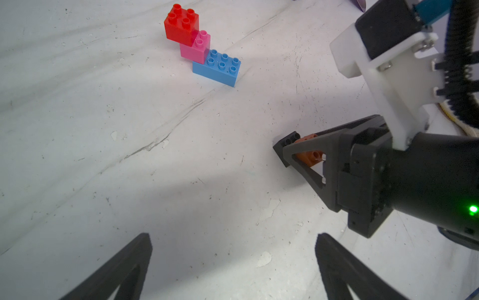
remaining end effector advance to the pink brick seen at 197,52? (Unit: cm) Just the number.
18.0

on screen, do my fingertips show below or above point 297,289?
above

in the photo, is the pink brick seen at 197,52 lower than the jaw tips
no

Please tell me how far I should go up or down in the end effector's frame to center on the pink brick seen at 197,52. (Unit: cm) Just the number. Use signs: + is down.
-9.2

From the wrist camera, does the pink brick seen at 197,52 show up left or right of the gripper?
left

